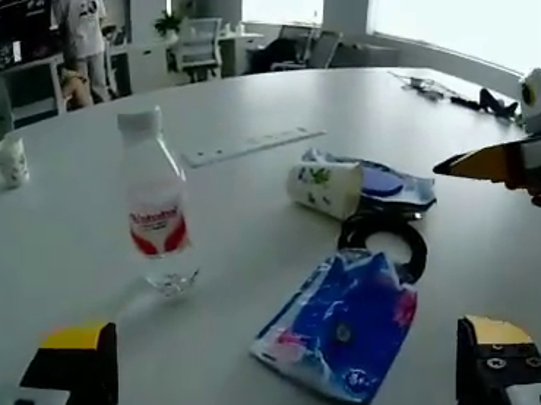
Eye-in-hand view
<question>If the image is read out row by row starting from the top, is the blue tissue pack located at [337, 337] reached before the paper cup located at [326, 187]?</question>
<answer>No.</answer>
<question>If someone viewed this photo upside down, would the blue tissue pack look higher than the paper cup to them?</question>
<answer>Yes.</answer>
